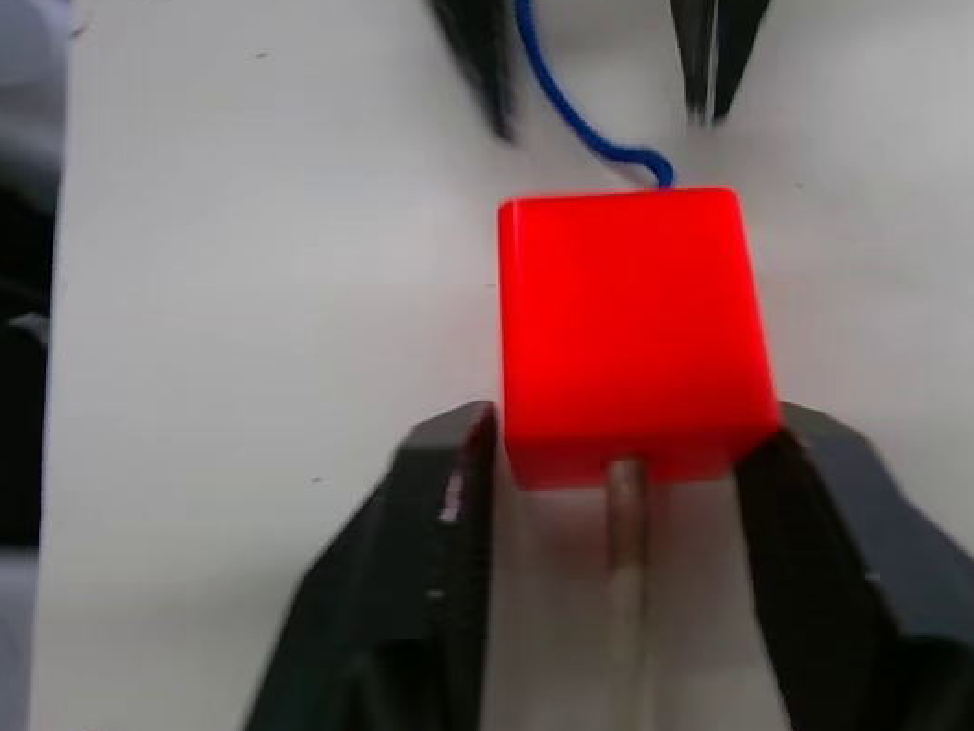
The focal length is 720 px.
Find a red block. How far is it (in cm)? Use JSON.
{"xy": [628, 327], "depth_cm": 8.1}
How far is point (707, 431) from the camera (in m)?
0.078
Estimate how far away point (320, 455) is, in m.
0.099
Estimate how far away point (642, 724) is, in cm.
8.3
